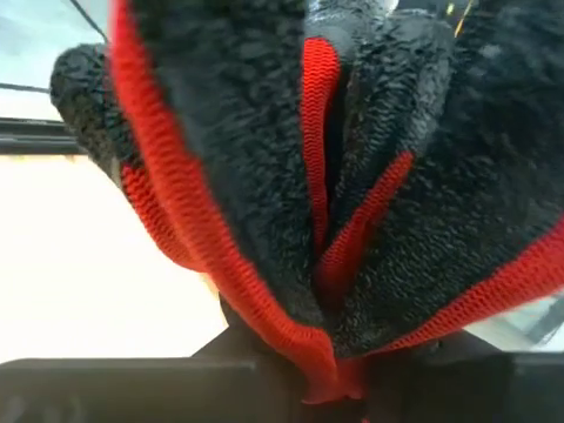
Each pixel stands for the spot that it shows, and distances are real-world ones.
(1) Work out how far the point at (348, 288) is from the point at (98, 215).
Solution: approximately 52.6 centimeters
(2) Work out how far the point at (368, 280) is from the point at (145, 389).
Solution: approximately 3.8 centimeters
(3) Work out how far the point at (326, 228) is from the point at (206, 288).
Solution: approximately 44.5 centimeters
